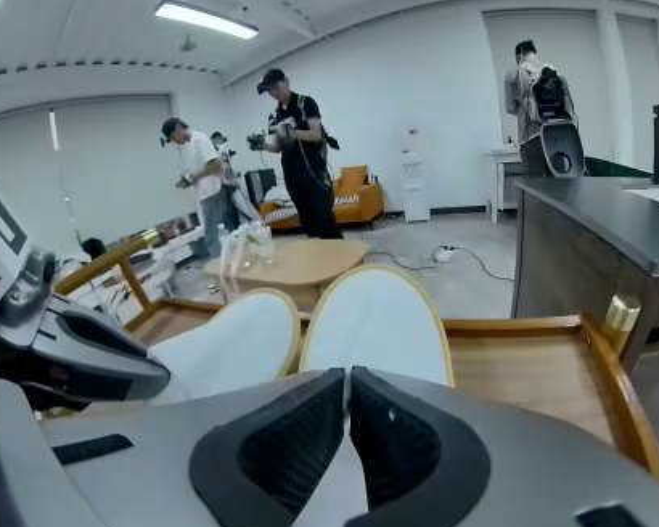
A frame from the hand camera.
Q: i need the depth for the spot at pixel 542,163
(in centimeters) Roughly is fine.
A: It's roughly 132 cm from the lens.
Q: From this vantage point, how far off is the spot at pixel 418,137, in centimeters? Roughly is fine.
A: It's roughly 244 cm from the lens.
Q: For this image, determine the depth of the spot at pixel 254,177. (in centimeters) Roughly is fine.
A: About 350 cm from the camera.
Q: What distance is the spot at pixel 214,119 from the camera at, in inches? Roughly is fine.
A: Maybe 134 in.
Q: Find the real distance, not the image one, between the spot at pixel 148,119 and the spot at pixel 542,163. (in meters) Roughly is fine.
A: I'd say 4.53 m.
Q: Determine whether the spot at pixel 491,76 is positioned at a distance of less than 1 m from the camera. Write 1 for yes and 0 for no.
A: 0
